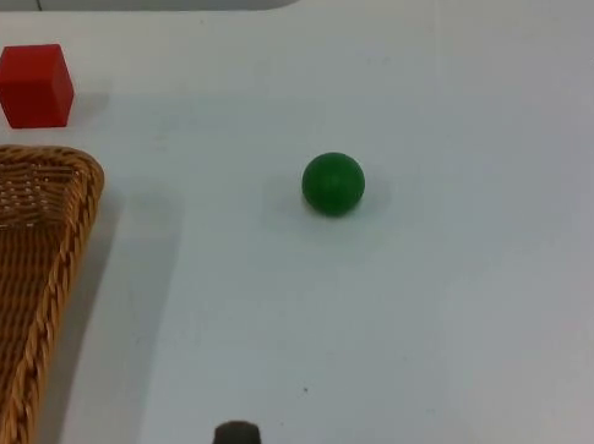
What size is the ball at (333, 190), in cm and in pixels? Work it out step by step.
Real size ≈ 4.5 cm
Endpoints: (333, 152), (333, 217)
Size in the image = 217 - 152 = 65 px
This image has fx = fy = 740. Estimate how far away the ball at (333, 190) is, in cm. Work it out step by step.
Depth = focal length * real size / size in the image = 740 * 4.5 / 65 = 51.2 cm
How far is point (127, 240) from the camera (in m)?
0.539
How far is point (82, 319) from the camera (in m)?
0.495
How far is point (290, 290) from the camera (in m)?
0.497
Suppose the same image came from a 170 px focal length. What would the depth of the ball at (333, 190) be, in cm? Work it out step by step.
Depth = focal length * real size / size in the image = 170 * 4.5 / 65 = 11.8 cm
